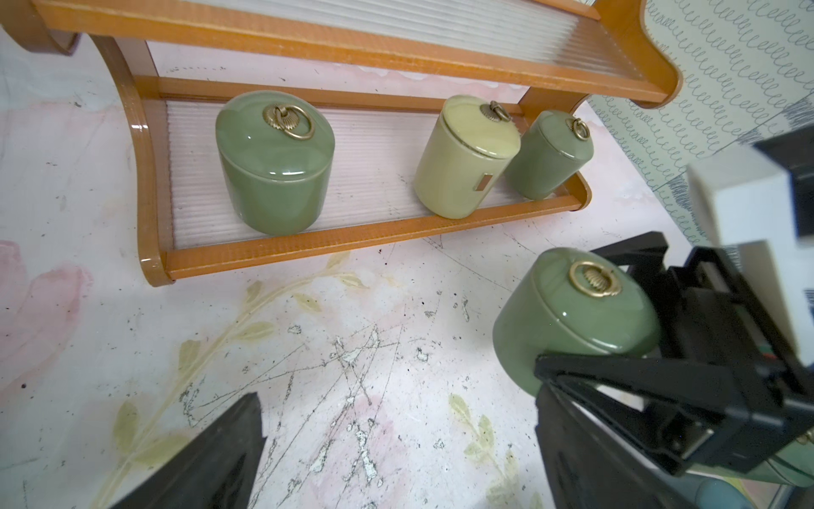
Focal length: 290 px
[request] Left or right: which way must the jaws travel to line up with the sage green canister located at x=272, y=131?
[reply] left
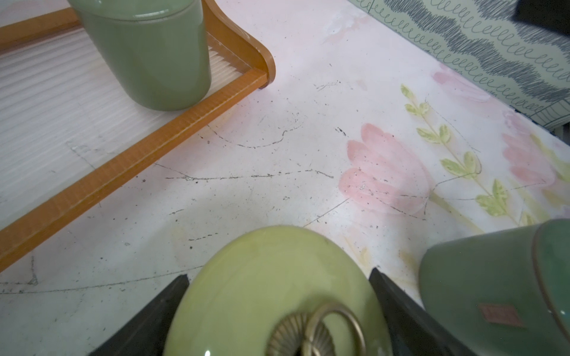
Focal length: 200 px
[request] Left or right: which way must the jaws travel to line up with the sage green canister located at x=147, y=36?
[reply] left
